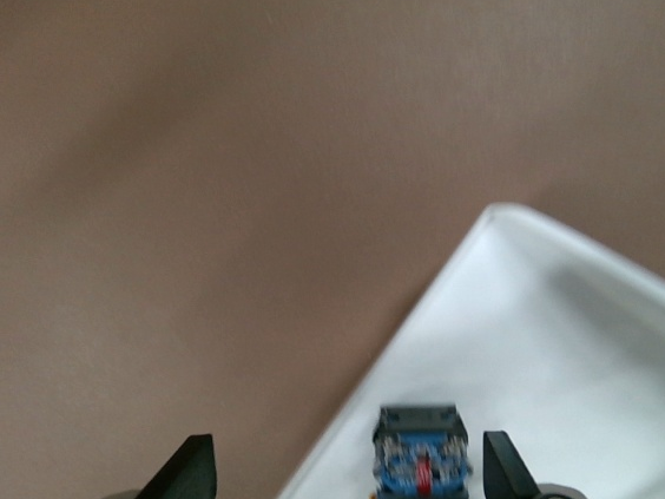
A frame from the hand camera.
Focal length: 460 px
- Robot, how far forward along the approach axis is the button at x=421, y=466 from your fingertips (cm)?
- about 3.9 cm
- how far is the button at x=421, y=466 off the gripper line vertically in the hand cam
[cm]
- 3.2 cm down
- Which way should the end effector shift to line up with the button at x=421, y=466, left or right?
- right
